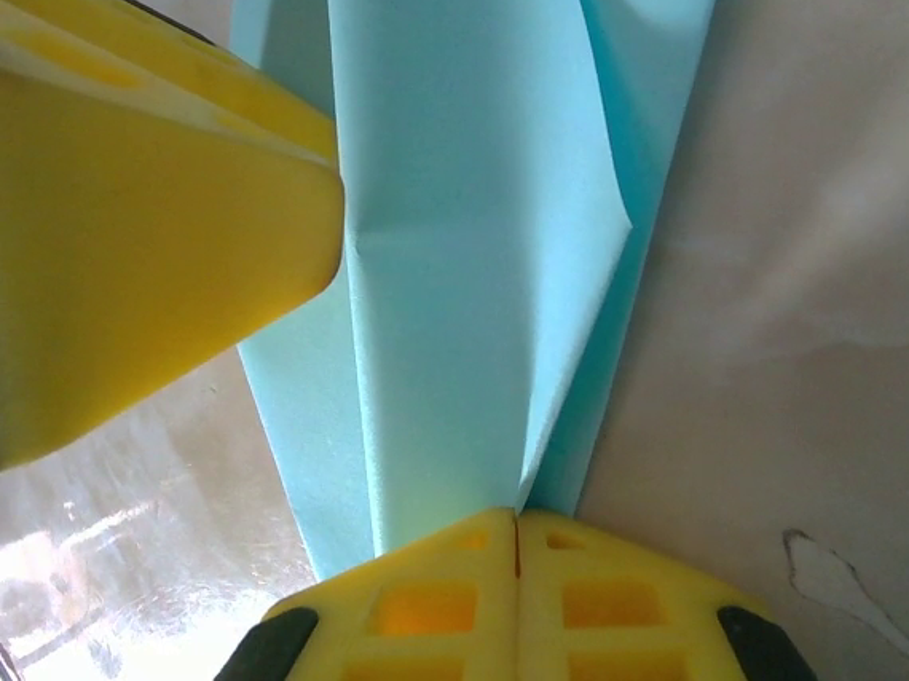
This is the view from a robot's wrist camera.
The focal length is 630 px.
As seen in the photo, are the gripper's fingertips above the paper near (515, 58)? No.
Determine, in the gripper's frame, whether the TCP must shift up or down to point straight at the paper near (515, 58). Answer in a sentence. For pointing at the paper near (515, 58), the required vertical shift in gripper coordinates is up.
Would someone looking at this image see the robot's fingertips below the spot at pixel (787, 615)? No.
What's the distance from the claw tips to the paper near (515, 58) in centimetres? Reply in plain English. Straight-line range from the fingertips to the paper near (515, 58): 6.9 centimeters.
